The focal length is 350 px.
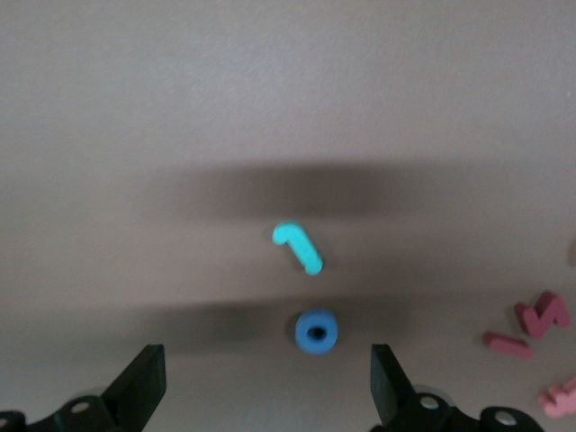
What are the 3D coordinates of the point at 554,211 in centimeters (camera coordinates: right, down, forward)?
(14.5, -0.4, 19.0)

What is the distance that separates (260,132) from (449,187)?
10.4 centimetres

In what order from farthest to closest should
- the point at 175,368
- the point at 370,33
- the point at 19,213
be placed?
the point at 175,368 → the point at 19,213 → the point at 370,33

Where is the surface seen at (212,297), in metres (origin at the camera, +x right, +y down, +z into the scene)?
(-0.045, 0.045, 0.200)

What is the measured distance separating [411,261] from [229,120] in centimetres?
12.5

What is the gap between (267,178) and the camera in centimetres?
18.4

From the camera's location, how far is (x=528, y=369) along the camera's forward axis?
21.5cm

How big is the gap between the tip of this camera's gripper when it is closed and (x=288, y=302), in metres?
0.041

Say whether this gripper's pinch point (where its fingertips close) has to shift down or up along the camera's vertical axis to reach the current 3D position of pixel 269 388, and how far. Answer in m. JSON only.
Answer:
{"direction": "down", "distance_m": 0.043}

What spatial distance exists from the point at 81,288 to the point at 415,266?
19.1 cm

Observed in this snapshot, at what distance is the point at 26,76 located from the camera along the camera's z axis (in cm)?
17.1

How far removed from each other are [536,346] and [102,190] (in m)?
0.269

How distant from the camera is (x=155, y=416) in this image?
0.220 m

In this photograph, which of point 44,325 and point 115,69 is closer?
point 115,69

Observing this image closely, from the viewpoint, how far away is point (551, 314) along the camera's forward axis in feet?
0.655

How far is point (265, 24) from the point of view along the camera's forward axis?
0.544ft

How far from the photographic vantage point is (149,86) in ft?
0.565

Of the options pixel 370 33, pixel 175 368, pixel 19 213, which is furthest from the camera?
pixel 175 368

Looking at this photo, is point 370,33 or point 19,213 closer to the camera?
point 370,33

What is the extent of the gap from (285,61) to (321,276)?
4.52 inches

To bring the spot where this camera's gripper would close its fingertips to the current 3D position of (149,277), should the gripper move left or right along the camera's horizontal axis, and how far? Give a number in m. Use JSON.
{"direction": "left", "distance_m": 0.070}

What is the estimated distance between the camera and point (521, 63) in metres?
0.171

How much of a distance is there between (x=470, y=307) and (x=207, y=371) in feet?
0.532

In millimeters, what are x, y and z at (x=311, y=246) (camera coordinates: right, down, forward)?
(11, 14, 189)

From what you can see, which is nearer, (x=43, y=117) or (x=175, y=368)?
(x=43, y=117)

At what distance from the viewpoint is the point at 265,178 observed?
184mm

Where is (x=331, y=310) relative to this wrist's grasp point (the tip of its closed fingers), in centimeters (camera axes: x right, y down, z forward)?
(3.4, -0.9, 3.9)
